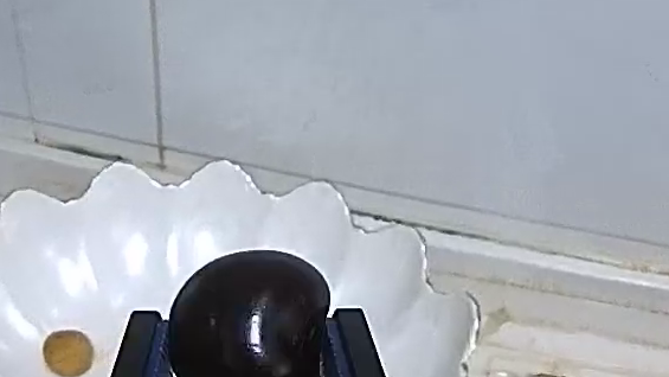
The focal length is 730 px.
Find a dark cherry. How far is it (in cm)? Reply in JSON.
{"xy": [250, 315], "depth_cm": 11.2}
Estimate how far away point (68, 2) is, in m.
0.454
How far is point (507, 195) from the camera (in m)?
0.400
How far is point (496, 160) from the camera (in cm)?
39.2
